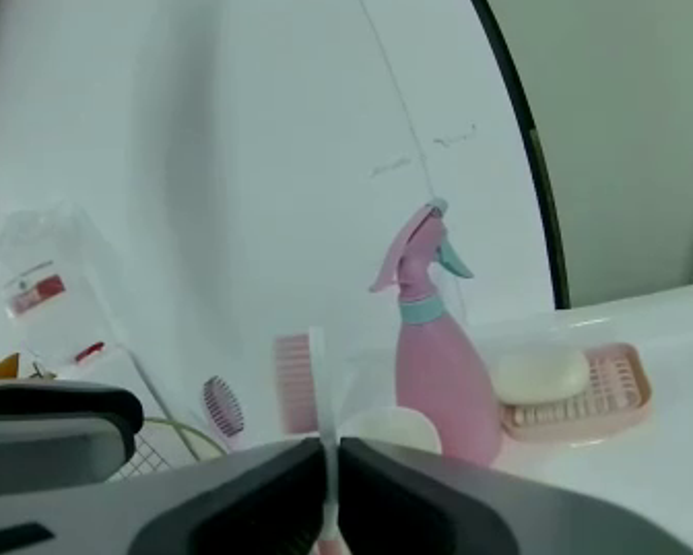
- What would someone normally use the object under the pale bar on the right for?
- It is normally used to hold a bar of soap and let it drain.
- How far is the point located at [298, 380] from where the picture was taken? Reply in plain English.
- Looks like 0.106 m.
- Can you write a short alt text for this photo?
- A robot's gripper in front of a brush, a spray bottle and a bar of soap on a dish against a white surface.
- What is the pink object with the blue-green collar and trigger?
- It is a spray bottle.
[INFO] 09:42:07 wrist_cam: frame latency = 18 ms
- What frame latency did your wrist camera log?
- 18 ms
